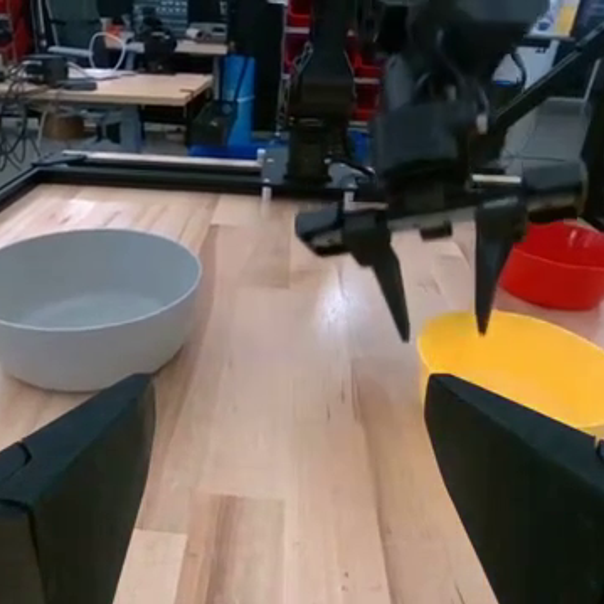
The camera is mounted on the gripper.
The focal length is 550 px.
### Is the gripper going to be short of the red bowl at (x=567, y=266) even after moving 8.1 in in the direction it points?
yes

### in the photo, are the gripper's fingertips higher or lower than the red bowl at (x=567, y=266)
lower

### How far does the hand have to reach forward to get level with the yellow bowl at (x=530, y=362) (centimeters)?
23.7 cm

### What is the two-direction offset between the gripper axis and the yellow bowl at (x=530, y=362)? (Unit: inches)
right by 7.2 in, down by 4.1 in

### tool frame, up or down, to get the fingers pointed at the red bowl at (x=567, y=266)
down

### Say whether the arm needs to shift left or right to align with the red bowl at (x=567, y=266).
right

